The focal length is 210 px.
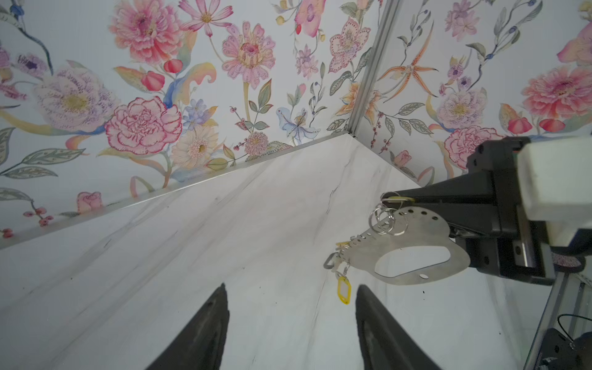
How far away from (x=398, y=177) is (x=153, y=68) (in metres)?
0.76

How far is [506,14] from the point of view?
1.631 feet

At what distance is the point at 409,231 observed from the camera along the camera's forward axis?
17.3 cm

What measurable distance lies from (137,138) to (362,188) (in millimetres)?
626

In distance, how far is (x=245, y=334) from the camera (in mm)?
363

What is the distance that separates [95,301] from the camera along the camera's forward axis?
1.217 feet

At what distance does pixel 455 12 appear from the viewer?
0.57 metres

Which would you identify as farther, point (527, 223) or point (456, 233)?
point (456, 233)

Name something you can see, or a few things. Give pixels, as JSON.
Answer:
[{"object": "keyring", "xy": [390, 223]}]

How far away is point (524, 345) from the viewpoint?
40.4 cm

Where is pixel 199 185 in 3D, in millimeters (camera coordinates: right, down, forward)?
(-267, 15, 592)

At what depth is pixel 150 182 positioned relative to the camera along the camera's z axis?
22.45 inches

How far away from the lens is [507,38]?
0.51 meters

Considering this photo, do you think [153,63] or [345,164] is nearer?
[153,63]

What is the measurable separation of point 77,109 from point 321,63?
627 mm

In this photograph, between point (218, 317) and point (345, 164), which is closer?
point (218, 317)

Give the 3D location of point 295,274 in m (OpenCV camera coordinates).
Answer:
(0.006, 0.190, 0.447)

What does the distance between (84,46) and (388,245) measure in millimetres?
557
